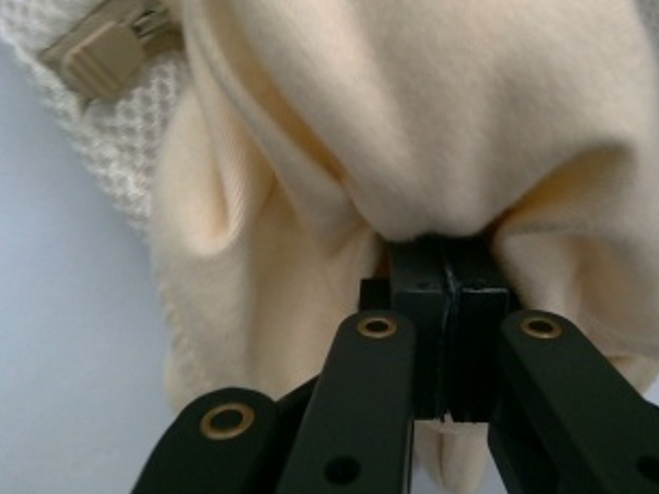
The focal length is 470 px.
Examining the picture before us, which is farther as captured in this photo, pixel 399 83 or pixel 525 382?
pixel 399 83

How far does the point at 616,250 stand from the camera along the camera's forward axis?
3.26 inches

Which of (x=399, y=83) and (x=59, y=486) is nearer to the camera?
(x=399, y=83)

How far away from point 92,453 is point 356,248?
0.088 meters

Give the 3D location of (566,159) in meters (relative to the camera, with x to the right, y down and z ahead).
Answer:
(0.043, -0.016, 0.081)

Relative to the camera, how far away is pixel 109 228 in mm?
147

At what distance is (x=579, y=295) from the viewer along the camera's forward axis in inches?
3.64

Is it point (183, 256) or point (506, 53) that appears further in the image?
point (183, 256)

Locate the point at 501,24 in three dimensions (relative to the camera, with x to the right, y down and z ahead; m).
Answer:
(0.029, -0.038, 0.077)

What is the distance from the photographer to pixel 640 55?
0.255ft

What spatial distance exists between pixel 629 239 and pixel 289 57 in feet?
0.228

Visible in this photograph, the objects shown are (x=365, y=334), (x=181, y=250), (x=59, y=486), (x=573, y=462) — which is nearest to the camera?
(x=573, y=462)

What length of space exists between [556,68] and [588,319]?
0.170ft

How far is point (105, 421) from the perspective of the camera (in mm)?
130

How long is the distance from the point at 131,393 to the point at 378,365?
92 mm

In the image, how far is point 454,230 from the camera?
9.4 cm

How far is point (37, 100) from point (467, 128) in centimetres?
13.9

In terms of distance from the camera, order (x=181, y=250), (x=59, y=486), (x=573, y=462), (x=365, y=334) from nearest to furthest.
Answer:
(x=573, y=462) < (x=365, y=334) < (x=181, y=250) < (x=59, y=486)

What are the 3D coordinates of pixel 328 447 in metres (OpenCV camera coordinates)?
(0.000, 0.022, 0.053)

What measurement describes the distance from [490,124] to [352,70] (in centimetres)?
2.7

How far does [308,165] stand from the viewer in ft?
0.312

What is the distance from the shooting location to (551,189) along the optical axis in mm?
86

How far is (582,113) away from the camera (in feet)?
0.249
